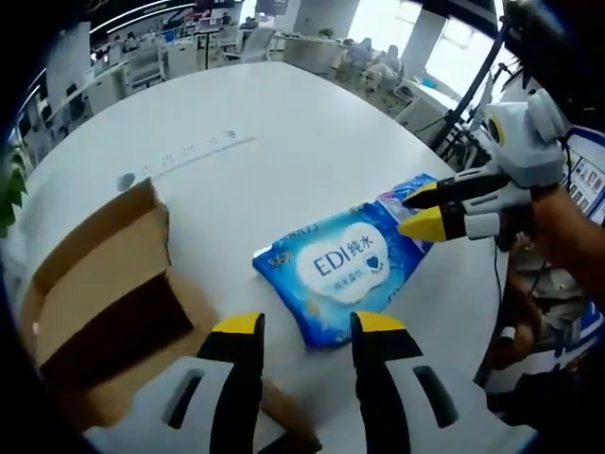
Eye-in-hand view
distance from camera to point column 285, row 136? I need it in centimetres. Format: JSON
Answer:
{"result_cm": 34.7}
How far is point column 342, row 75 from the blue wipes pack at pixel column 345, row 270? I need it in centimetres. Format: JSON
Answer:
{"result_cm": 424.7}
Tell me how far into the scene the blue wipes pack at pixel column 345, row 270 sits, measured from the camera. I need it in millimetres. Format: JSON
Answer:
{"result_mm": 191}
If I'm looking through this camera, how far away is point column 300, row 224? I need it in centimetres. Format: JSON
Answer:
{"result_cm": 25.0}
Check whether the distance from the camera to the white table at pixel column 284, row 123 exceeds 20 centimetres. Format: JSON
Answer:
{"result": true}
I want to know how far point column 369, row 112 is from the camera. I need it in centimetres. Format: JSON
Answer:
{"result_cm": 51.8}
